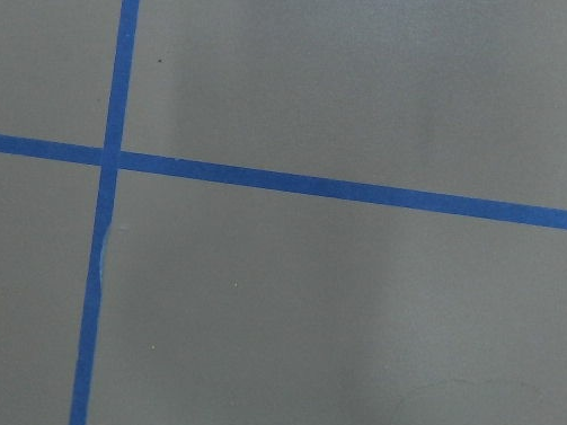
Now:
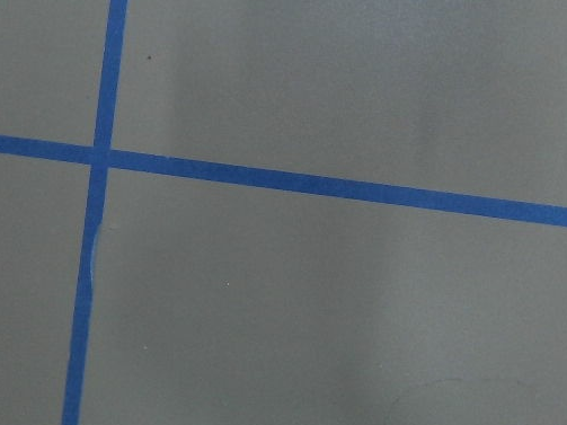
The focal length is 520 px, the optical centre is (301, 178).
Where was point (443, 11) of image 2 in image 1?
[449, 17]
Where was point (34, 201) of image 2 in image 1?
[44, 201]
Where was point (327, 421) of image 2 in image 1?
[333, 421]
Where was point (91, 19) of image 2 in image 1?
[103, 23]
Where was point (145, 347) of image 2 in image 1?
[153, 347]
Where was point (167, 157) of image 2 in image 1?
[176, 159]
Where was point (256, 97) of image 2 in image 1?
[264, 100]
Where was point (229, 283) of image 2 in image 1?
[236, 284]
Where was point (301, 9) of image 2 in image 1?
[309, 14]
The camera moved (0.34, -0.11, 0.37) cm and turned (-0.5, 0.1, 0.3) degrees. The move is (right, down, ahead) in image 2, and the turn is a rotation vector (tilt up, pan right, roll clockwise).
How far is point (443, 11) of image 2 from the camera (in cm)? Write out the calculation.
In image 1: (449, 17)
Lens distortion: small
With the camera's turn undone = (449, 17) rotated by (0.5, -0.1, -0.3) degrees = (448, 11)
Disparity in x = 448 − 443 = 5 px, too small to triangulate
Depth ≈ 27.6 cm
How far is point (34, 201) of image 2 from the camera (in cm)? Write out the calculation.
In image 1: (44, 201)
Lens distortion: small
With the camera's turn undone = (44, 201) rotated by (0.5, -0.1, -0.3) degrees = (43, 198)
Disparity in x = 43 − 34 = 9 px, too small to triangulate
Depth ≈ 29.4 cm
